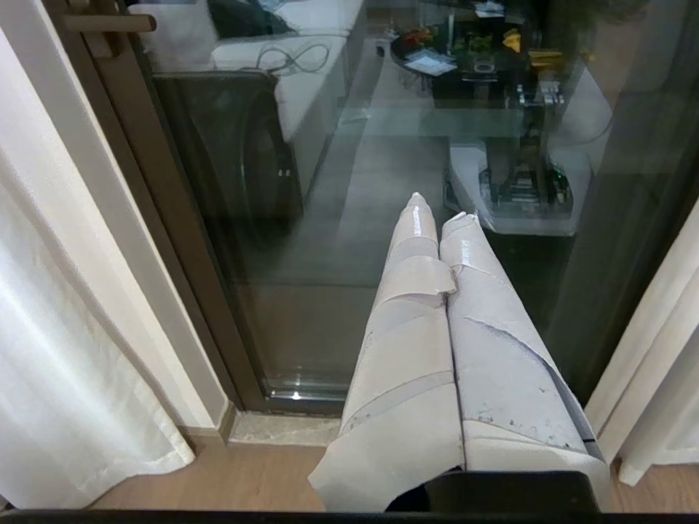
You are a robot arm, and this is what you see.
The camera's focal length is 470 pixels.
(1) From this vantage point, how far off is the point at (1, 54)? Answer in a sentence.
Solution: I'd estimate 62.1 cm.
(2) Find the distance between the point at (200, 268) and the camera. Answer in a sentence.
Solution: It's about 95.4 cm away.
(3) Between the point at (274, 192) and the point at (215, 421), which is further from where the shot was taken? Answer in a sentence.
Solution: It would be the point at (215, 421).
(4) nearer the camera? the point at (231, 36) or the point at (196, 252)
Answer in a sentence.
Solution: Pretty sure it's the point at (231, 36).
(5) What depth would a depth sensor at the camera report for the point at (322, 367)? Answer in a sentence.
Solution: I'd say 119.4 cm.
(6) need distance the point at (200, 268) to the point at (1, 54)
Tell me briefly.
Solution: approx 45.0 cm
